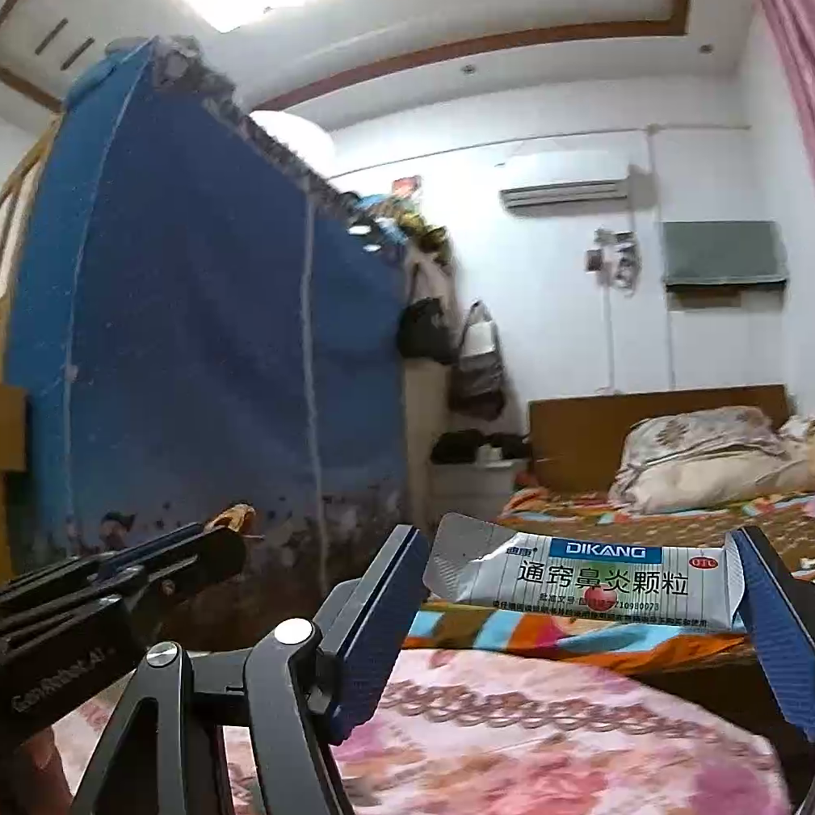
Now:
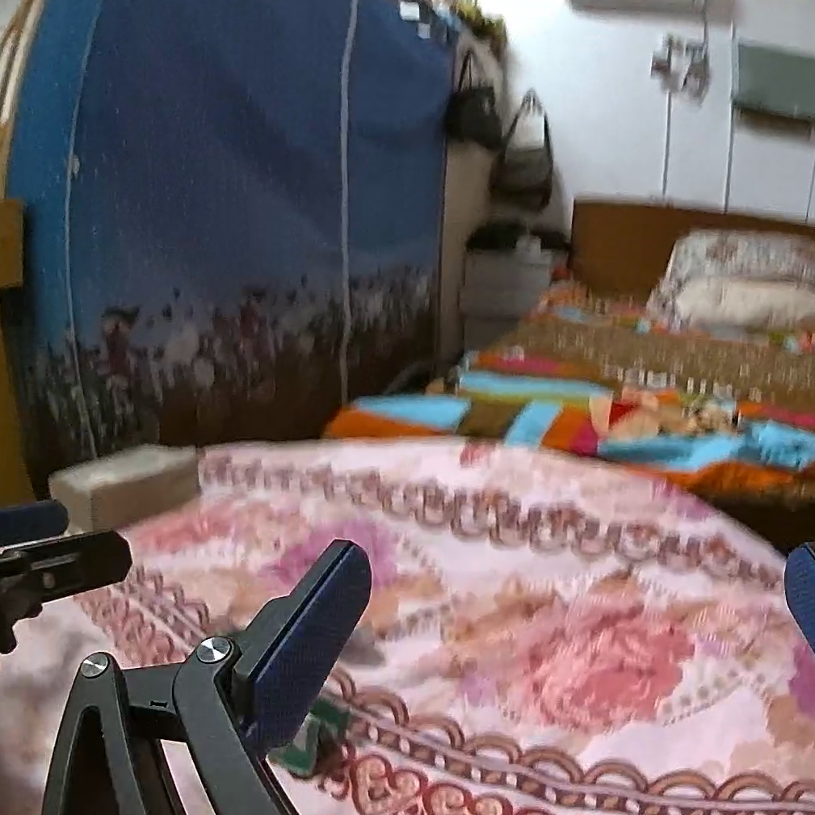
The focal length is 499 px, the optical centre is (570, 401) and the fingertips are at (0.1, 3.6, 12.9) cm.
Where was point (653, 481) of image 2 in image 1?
[586, 667]
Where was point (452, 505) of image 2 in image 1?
[425, 697]
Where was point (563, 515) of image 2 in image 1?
[513, 699]
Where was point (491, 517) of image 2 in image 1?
[456, 704]
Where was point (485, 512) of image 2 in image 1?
[451, 701]
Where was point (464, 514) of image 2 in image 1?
[435, 703]
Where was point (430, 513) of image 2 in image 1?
[407, 704]
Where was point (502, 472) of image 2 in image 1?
[464, 671]
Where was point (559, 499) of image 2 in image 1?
[509, 689]
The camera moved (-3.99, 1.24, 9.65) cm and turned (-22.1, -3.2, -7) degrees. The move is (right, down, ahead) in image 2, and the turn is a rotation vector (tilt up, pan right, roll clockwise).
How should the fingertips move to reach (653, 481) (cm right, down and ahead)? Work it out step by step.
Match in image 1: (586, 667)
Lens distortion: too large to triangulate
Depth ≈ 34.7 cm
Right of the camera = (x - centre x) · depth / focal length = (653 - 570) · 34.7 / 499 = 5.8 cm
Down from the camera = (y - centre y) · depth / focal length = (481 - 401) · 34.7 / 499 = 5.6 cm
Offset = (right, down, depth) - fingertips = (5.8, 5.6, 34.7) - (0.1, 3.6, 12.9) = (5.7, 2.0, 21.8) cm
Would closing now pinch that exact spot? no
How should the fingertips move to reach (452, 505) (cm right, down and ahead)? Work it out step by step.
Match in image 1: (425, 697)
Lens distortion: too large to triangulate
Depth ≈ 30.1 cm
Right of the camera ≈ -7.4 cm
Down from the camera ≈ 6.5 cm
Offset = (right, down, depth) - fingertips = (-7.4, 6.5, 30.1) - (0.1, 3.6, 12.9) = (-7.5, 2.9, 17.2) cm
Would closing now pinch that exact spot? no
